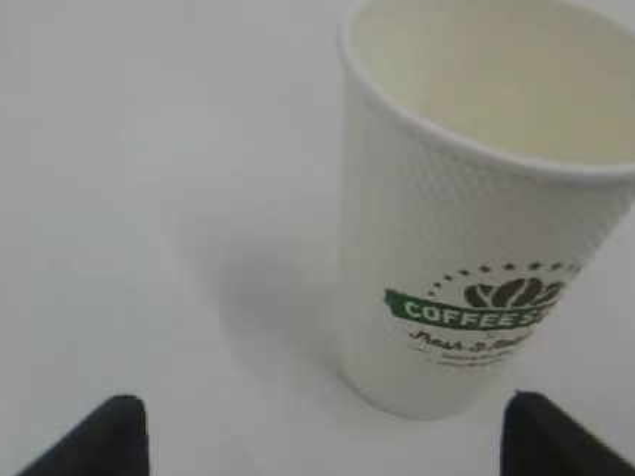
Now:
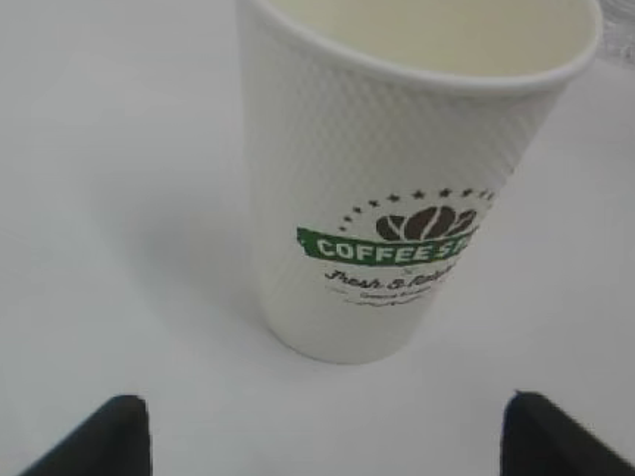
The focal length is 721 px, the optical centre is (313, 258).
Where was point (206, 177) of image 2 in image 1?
[289, 228]
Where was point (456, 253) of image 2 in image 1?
[538, 321]
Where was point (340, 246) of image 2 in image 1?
[427, 309]
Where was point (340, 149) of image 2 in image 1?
[436, 221]
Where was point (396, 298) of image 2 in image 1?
[476, 360]
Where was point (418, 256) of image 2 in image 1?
[502, 322]
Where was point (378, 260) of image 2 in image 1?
[463, 324]
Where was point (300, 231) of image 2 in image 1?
[389, 293]
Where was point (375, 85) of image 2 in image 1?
[477, 168]
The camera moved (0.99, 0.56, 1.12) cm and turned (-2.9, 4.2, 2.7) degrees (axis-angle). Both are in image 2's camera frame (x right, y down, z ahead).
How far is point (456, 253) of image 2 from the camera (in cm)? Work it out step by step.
Match in image 1: (538, 321)
Lens distortion: small
Corrected for the turn = (538, 321) rotated by (2.9, -4.2, -2.7) degrees = (482, 274)
Parallax in x = 482 − 456 = 26 px
Pixels from centre = 482 − 313 = 169 px
Depth = (focal length × move right − pixels from centre × move ahead) / parallax = (721 × 0.99 − 169 × 1.12) / 26 = (713.79 − 189.28) / 26 = 524.51 / 26 = 20.2 cm
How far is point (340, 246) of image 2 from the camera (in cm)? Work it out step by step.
Match in image 1: (427, 309)
Lens distortion: small
Corrected for the turn = (427, 309) rotated by (2.9, -4.2, -2.7) degrees = (375, 268)
Parallax in x = 375 − 340 = 35 px
Pixels from centre = 375 − 313 = 62 px
Depth = (focal length × move right − pixels from centre × move ahead) / parallax = (721 × 0.99 − 62 × 1.12) / 35 = (713.79 − 69.44) / 35 = 644.35 / 35 = 18.4 cm
